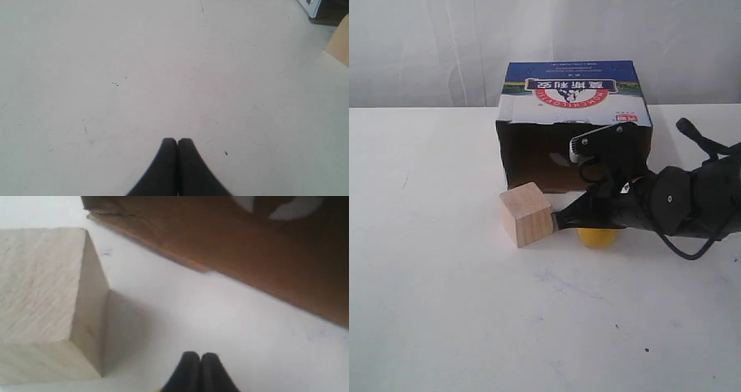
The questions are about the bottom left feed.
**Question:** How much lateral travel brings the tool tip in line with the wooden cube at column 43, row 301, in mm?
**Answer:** left by 68 millimetres

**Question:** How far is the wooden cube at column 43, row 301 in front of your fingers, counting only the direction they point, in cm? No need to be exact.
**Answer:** 3 centimetres

